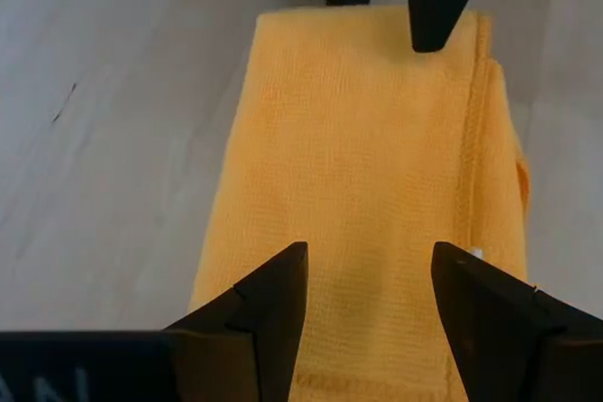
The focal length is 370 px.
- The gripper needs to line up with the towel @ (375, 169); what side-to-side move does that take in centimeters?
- 0.4cm right
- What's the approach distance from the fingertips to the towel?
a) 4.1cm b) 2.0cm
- a) 4.1cm
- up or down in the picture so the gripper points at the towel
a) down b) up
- b) up
